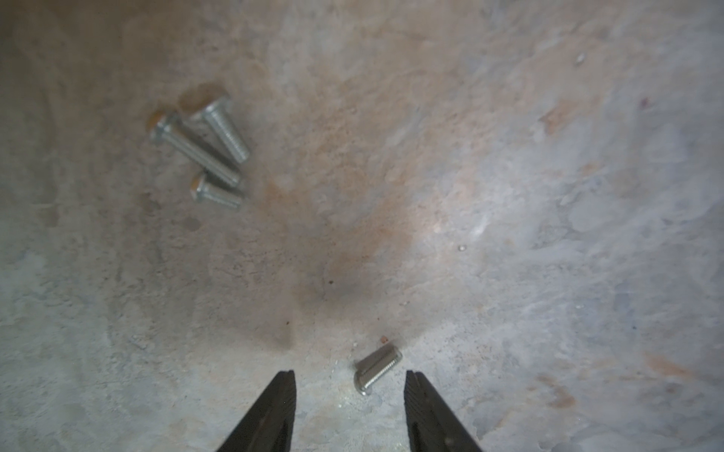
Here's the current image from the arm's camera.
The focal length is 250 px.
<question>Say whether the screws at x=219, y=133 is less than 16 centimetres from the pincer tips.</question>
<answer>Yes.</answer>
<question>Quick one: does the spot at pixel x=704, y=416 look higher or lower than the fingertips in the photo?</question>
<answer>Lower.</answer>
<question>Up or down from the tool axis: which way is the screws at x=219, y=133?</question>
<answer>Up.</answer>
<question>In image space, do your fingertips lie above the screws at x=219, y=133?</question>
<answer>No.</answer>
